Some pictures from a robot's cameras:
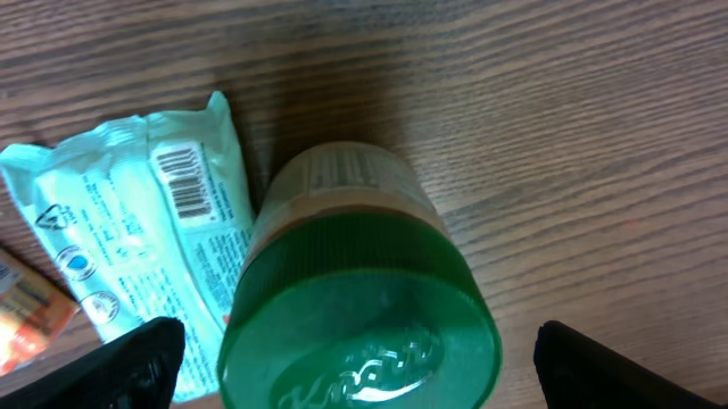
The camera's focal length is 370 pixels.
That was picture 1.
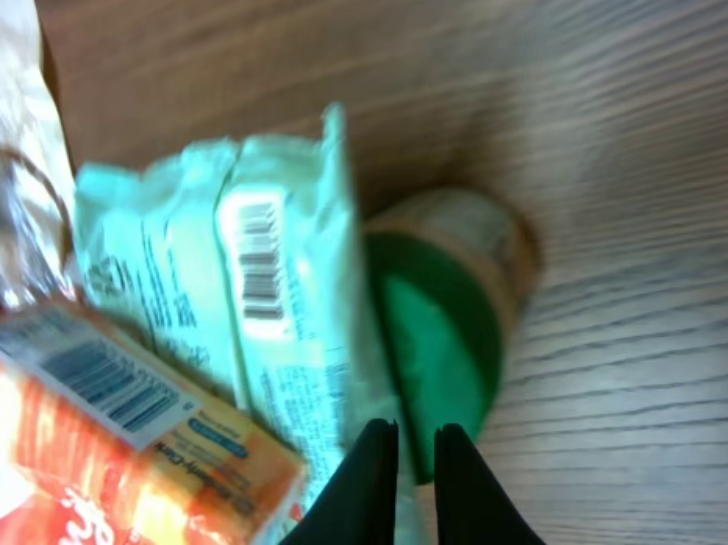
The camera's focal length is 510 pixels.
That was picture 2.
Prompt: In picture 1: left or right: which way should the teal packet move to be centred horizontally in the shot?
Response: right

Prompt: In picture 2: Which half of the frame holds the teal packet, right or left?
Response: left

